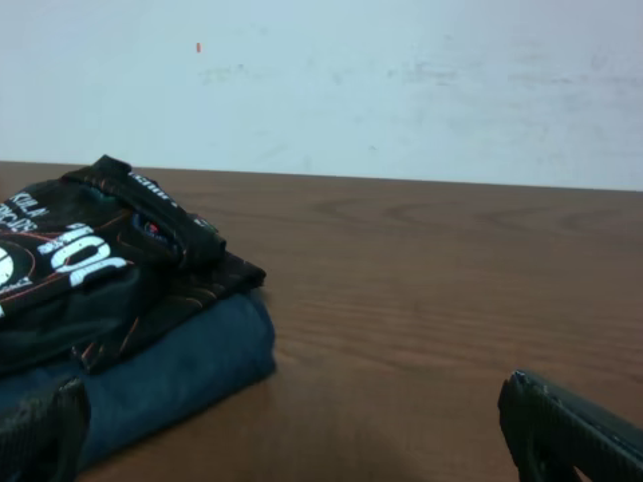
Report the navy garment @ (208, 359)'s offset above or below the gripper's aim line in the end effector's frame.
Down: 11.2 cm

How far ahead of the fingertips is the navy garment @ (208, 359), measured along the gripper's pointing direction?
14.0 cm

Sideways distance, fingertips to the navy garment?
Left: 5.4 cm

